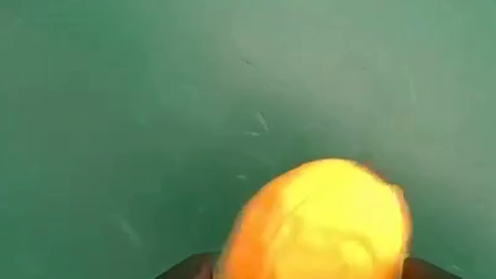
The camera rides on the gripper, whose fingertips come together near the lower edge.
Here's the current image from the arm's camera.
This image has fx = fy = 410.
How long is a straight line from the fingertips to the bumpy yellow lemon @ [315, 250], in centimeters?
0.5 cm
